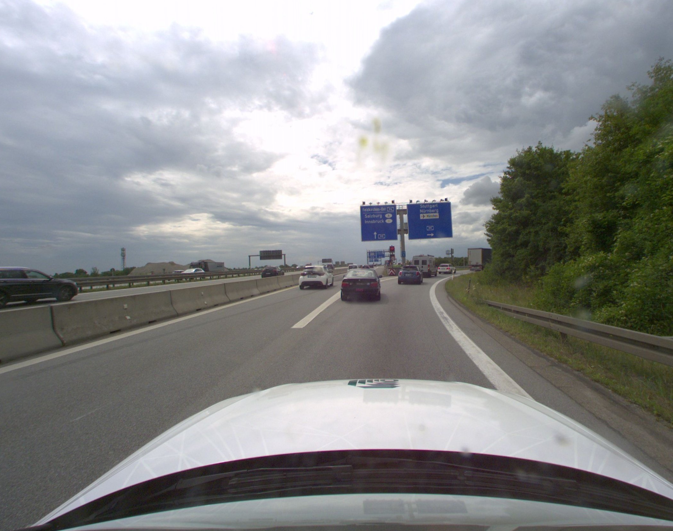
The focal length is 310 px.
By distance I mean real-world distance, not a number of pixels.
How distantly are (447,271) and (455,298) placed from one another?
32.2 metres

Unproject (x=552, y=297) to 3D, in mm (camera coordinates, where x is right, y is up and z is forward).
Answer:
(7343, -1075, 9739)

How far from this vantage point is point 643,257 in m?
8.31

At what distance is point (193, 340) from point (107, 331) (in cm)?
244

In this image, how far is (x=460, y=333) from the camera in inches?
251

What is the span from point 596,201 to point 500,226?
8207mm

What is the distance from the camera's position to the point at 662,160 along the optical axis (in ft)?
19.7

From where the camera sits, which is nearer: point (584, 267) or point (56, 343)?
point (56, 343)

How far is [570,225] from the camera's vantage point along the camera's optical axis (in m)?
13.0

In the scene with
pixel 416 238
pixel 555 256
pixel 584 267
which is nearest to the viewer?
pixel 584 267

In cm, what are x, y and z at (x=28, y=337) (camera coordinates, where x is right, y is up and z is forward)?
(-551, -128, 625)

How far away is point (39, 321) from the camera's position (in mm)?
6480

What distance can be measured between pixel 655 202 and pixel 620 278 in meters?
2.69

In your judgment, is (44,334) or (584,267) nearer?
(44,334)

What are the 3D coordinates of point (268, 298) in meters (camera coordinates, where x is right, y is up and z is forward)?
(-3.05, -1.52, 14.80)

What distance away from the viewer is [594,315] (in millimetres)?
6926

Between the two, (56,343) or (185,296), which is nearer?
(56,343)

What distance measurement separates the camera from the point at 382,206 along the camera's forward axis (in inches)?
1898

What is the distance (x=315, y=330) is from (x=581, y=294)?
27.4 feet

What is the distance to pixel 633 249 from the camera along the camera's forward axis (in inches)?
330

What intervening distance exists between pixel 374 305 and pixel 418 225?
38.8 meters

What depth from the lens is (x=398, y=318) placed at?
8479 mm

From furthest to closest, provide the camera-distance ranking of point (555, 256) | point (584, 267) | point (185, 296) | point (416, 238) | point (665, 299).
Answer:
point (416, 238), point (555, 256), point (185, 296), point (584, 267), point (665, 299)
